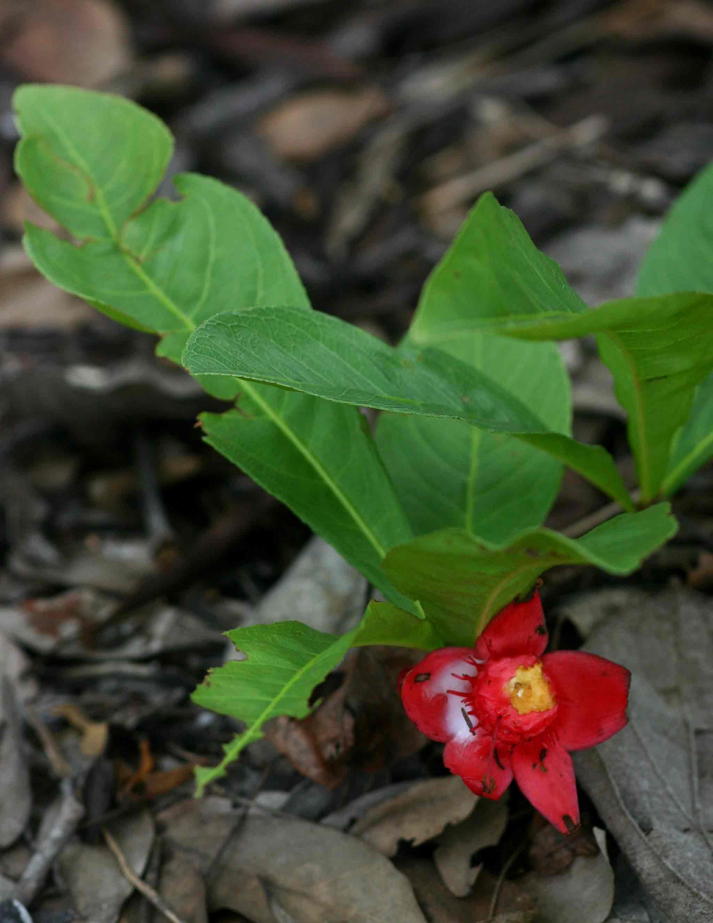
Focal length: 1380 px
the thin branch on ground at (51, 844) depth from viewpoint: 0.283 meters
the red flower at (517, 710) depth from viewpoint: 0.250 meters
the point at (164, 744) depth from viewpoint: 0.308 meters
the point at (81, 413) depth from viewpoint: 0.389 meters
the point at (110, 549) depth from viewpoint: 0.376 meters
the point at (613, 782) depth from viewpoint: 0.264 meters
